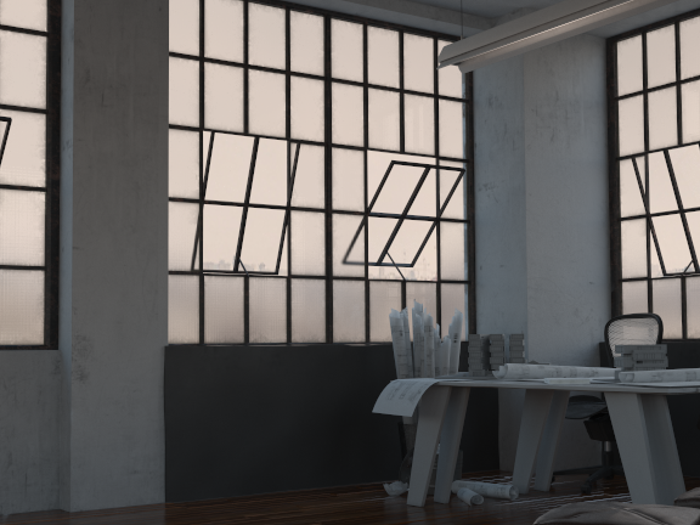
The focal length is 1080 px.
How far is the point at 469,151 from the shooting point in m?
7.96

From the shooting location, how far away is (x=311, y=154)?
23.8 feet

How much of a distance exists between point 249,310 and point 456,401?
1.65 m

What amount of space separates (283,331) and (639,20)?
3318 millimetres

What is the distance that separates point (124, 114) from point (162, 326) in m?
1.23

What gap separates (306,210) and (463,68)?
4.64 ft

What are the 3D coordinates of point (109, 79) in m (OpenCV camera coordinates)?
(-1.36, -1.04, 6.28)

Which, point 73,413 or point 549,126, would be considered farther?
point 549,126

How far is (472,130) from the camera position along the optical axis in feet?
26.1

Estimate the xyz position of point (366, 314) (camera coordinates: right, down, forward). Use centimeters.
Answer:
(11, 35, 740)

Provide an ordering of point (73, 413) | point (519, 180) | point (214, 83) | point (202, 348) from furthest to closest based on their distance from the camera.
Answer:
point (519, 180) → point (214, 83) → point (202, 348) → point (73, 413)

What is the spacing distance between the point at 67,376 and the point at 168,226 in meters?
1.03

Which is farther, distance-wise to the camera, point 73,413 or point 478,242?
point 478,242

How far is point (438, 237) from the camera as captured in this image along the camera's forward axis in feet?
25.5

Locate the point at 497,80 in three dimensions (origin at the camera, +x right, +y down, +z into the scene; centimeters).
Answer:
(107, -131, 776)

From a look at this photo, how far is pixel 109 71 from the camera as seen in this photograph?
628 centimetres

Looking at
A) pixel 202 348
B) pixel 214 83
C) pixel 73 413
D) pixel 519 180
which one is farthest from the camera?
pixel 519 180

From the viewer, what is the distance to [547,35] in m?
6.00

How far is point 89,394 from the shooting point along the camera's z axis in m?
6.09

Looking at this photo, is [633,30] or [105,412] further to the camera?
[633,30]

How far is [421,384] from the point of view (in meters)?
5.78

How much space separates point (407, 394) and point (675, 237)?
9.00 feet

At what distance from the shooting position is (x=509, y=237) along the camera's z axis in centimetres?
758
